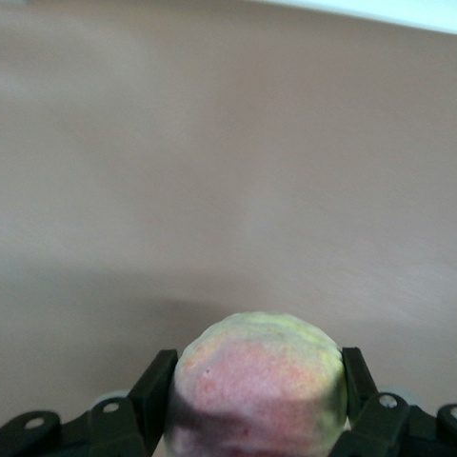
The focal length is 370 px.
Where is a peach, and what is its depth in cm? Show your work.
Location: (257, 389)
Edge pixels: (171, 384), (345, 384)
Apparent span = 345 - 171 = 174 px
Physical span ~ 6.2 cm
Depth = focal length * physical span / apparent span = 370 * 6.2 / 174 = 13.2 cm
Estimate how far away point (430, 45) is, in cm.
32.8
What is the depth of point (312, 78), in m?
0.314
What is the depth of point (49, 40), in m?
0.300
